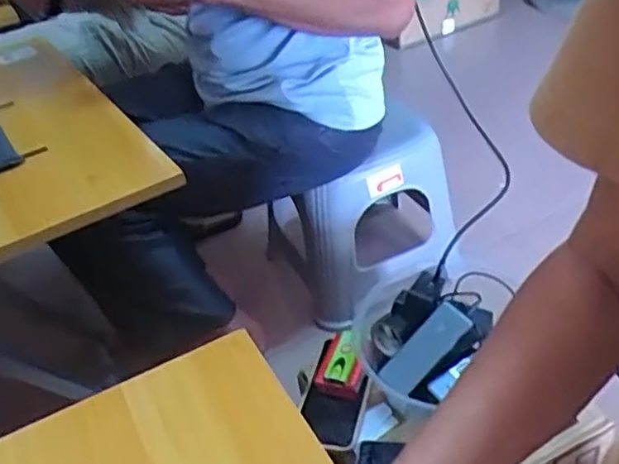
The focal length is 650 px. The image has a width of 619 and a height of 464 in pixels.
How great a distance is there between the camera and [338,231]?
1120mm

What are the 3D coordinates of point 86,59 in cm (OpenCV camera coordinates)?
(-44.3, -34.2, 128.8)

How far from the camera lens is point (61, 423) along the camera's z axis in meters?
0.430

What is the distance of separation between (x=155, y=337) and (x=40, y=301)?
0.224 meters

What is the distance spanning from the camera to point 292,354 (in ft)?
3.623

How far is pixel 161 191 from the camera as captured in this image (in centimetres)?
67.0

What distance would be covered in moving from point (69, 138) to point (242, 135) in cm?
21.5

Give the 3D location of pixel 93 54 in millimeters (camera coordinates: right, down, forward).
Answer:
(-422, -348, 1270)

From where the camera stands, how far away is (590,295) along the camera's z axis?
34.6cm

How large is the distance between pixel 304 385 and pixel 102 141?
41.1 cm

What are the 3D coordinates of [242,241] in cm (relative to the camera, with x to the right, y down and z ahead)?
(-14.2, 2.1, 138.0)

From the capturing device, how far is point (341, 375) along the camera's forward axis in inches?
31.36

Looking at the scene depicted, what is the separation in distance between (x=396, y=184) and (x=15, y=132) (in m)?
0.588

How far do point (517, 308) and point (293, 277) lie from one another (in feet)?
3.624

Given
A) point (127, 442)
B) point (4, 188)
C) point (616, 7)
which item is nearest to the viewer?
point (616, 7)

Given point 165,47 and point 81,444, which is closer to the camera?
point 81,444

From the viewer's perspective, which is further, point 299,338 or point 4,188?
point 299,338

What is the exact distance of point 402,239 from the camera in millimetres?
1485

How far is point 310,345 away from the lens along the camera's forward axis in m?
1.122

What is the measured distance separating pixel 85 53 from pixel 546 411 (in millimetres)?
1176

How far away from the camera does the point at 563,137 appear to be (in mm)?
294

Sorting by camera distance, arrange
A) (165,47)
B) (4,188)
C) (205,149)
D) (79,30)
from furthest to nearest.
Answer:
1. (165,47)
2. (79,30)
3. (205,149)
4. (4,188)

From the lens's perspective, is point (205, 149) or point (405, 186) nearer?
point (205, 149)
